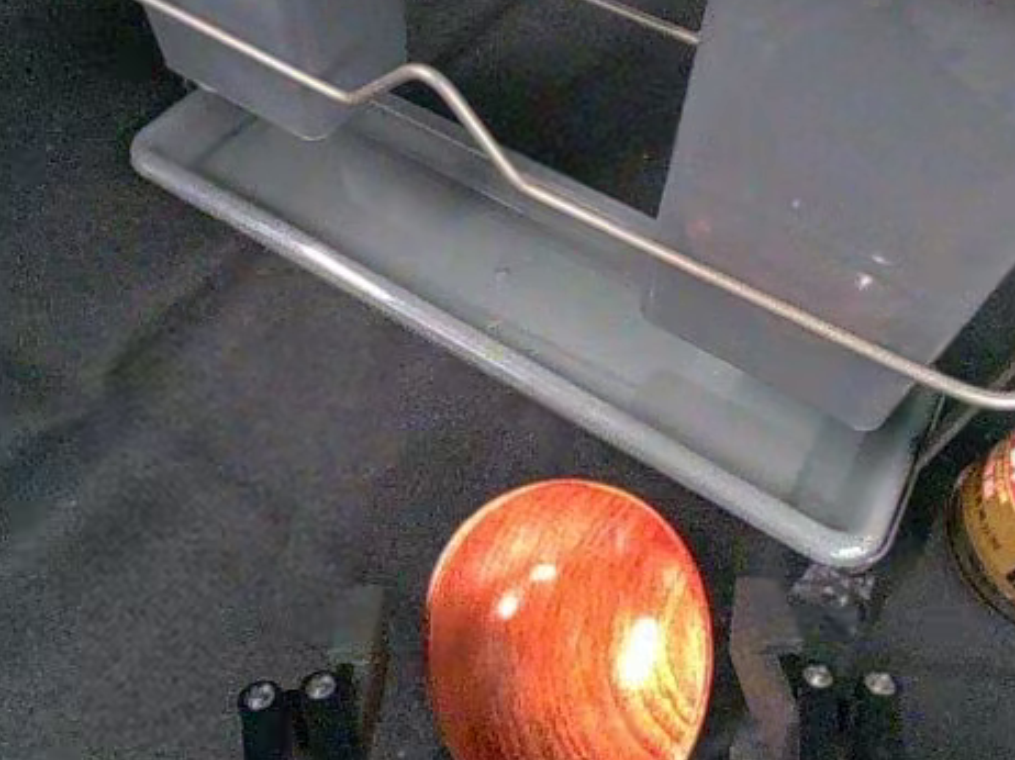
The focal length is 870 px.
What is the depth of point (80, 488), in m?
0.218
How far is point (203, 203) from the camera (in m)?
0.249
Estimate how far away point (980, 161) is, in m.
0.122
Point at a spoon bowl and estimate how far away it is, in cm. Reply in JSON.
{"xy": [567, 633], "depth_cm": 18.2}
